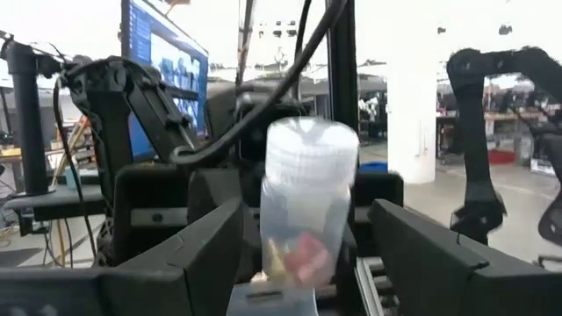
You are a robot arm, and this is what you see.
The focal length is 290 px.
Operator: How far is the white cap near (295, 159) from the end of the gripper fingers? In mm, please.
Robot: 20 mm.
